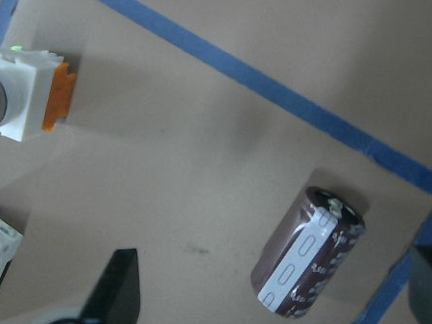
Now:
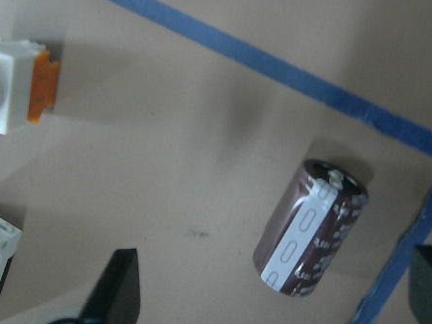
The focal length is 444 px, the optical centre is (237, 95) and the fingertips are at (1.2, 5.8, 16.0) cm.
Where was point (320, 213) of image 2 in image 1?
[319, 240]
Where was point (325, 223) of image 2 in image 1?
[324, 249]
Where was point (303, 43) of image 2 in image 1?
[311, 75]
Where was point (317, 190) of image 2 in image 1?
[318, 218]
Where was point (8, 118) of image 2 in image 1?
[25, 126]
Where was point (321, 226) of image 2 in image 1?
[319, 252]
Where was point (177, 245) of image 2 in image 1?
[175, 260]
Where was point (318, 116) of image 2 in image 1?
[320, 146]
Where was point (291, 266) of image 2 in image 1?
[287, 289]
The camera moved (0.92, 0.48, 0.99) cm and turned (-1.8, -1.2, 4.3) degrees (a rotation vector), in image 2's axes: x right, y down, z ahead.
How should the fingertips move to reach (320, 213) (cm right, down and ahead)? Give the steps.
In image 1: (319, 240)
Lens distortion: small
Without the rotation = (319, 240) rotated by (1.8, 1.2, -4.3) degrees = (338, 218)
Parallax in x = 338 - 320 = 18 px
Pixels from centre = 338 - 237 = 101 px
Depth = (focal length × move right - pixels from centre × move ahead) / parallax = (444 × 0.92 - 101 × 0.99) / 18 = (408.48 - 99.99) / 18 = 308.49 / 18 = 17.1 cm
Right of the camera = (x - centre x) × depth / focal length = (320 - 237) × 17.1 / 444 = 3.2 cm
Down from the camera = (y - centre y) × depth / focal length = (213 - 95) × 17.1 / 444 = 4.5 cm
From the fingertips = (right, down, depth) - fingertips = (3.2, 4.5, 17.1) - (1.2, 5.8, 16.0) = (2.0, -1.3, 1.1) cm
Between the fingers? maybe
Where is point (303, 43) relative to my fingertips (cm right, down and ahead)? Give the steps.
In image 1: (311, 75)
Lens distortion: small
Without the rotation = (311, 75) rotated by (1.8, 1.2, -4.3) degrees = (319, 55)
Parallax in x = 319 - 303 = 16 px
Pixels from centre = 319 - 237 = 82 px
Depth = (focal length × move right - pixels from centre × move ahead) / parallax = (444 × 0.92 - 82 × 0.99) / 16 = (408.48 - 81.18) / 16 = 327.3 / 16 = 20.5 cm
Right of the camera = (x - centre x) × depth / focal length = (303 - 237) × 20.5 / 444 = 3.0 cm
Down from the camera = (y - centre y) × depth / focal length = (43 - 95) × 20.5 / 444 = -2.4 cm
From the fingertips = (right, down, depth) - fingertips = (3.0, -2.4, 20.5) - (1.2, 5.8, 16.0) = (1.8, -8.2, 4.5) cm
Between the fingers? no
